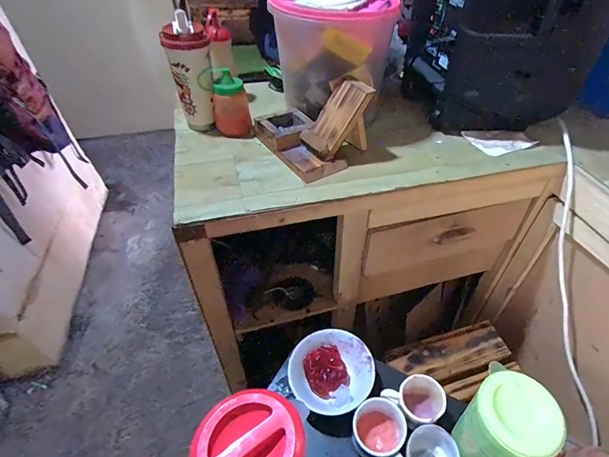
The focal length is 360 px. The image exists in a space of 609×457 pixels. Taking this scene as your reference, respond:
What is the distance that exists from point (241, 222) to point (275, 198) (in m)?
0.071

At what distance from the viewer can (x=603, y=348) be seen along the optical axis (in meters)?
0.723

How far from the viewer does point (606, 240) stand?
2.116 ft

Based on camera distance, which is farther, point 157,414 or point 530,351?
point 157,414

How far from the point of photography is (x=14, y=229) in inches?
61.40

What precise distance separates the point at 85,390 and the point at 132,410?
21.2 cm

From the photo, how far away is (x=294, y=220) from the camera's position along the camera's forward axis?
0.646 meters

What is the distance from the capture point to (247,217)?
615 mm

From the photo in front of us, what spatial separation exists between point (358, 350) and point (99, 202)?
6.453ft

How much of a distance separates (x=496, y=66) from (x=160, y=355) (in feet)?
5.219

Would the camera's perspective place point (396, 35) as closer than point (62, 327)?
Yes

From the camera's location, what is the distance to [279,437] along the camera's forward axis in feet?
1.400

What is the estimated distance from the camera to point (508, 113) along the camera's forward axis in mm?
771

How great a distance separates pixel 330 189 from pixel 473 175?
0.290 metres

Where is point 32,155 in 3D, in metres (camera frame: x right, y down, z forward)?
(-1.047, -0.283, 1.511)

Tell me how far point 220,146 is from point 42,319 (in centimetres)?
115.7

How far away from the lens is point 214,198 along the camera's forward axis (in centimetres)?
63.6

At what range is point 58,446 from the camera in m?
1.406

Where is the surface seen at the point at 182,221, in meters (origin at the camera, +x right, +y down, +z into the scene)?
(-0.190, -0.011, 0.588)

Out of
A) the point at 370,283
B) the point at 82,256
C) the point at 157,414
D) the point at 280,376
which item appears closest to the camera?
the point at 280,376

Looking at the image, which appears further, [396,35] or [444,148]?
[396,35]

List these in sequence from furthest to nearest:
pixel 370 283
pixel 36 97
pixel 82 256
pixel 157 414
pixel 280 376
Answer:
pixel 82 256
pixel 36 97
pixel 157 414
pixel 370 283
pixel 280 376

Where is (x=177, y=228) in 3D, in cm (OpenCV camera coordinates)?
(-19.8, 0.0, 59.3)
